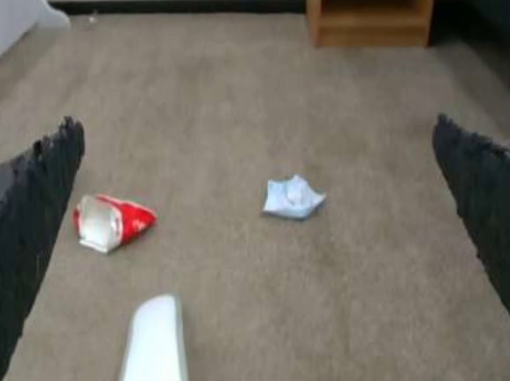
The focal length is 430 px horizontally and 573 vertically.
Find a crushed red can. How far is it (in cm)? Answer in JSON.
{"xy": [109, 222], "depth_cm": 83.4}
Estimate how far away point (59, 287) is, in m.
0.769
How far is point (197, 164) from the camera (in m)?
1.036
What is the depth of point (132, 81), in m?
1.370
